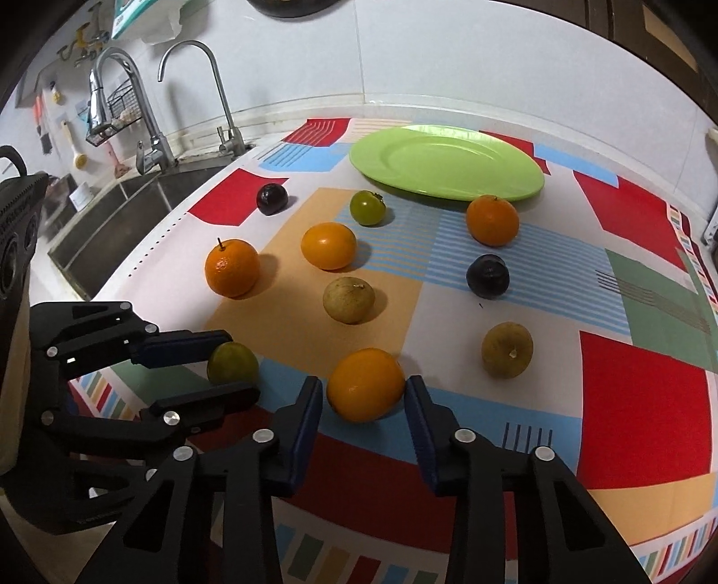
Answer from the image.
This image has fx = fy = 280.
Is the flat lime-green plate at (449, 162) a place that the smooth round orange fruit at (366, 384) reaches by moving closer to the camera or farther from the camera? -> Farther
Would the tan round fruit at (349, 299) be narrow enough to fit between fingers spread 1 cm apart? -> No
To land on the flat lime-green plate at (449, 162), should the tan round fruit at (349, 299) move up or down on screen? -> Up
